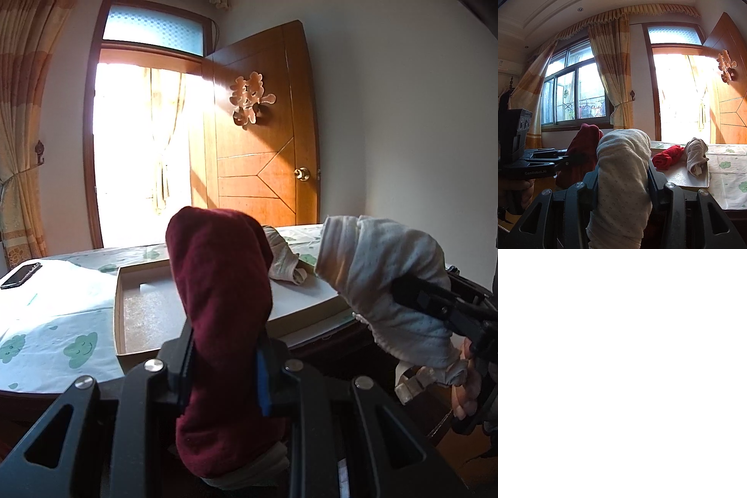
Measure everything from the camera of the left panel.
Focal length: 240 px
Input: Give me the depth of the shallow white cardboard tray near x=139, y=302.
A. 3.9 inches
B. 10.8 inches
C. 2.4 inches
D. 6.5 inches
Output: B
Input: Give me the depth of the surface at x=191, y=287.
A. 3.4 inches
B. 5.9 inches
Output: A
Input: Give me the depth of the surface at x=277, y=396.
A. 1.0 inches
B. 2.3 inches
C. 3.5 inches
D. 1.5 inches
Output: B
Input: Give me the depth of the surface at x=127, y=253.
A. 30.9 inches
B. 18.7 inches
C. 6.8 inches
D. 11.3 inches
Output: B
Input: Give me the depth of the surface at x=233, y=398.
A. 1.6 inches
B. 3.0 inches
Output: B
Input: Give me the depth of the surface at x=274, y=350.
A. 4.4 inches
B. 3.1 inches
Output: B
